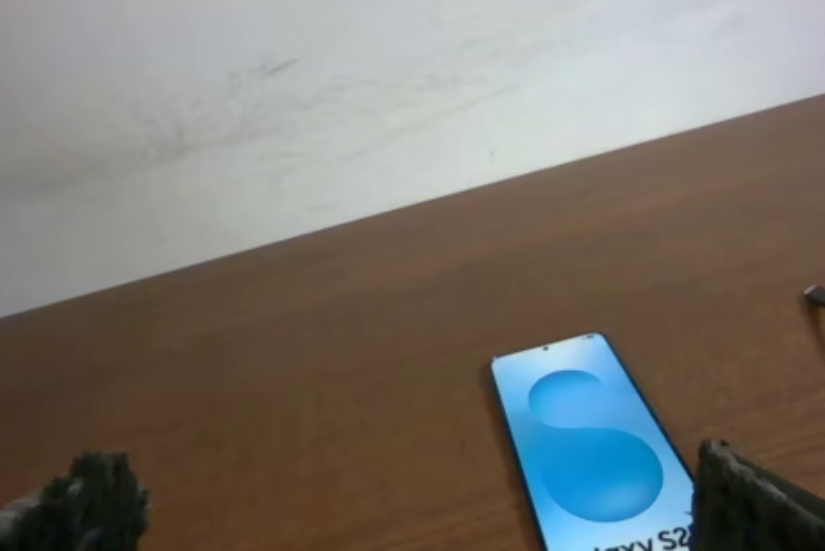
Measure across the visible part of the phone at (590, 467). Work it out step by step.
True size: about 7.3 cm
Endpoints: (526, 486), (670, 444)
Apparent size = sqrt((670 - 526)^2 + (486 - 444)^2) = 150 px
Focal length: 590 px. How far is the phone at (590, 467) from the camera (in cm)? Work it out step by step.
Depth = focal length * true size / apparent size = 590 * 7.3 / 150 = 28.7 cm
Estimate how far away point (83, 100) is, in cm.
54.5
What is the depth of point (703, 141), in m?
0.59
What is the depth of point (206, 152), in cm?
58.0
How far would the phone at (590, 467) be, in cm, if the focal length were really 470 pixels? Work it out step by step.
Depth = focal length * true size / apparent size = 470 * 7.3 / 150 = 22.9 cm
